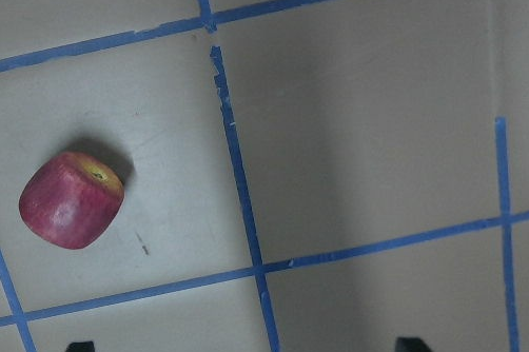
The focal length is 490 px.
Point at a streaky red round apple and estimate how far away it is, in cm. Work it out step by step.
Pixel: (71, 199)
Edges: (45, 238), (97, 159)
Size in the image = √((97 − 45)² + (238 − 159)²) = 95 px
True size ≈ 7.8 cm
Depth = focal length × true size ÷ size in the image = 490 × 7.8 ÷ 95 = 40.2 cm
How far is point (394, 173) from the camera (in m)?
0.446
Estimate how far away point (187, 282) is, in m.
0.473
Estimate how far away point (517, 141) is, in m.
0.441
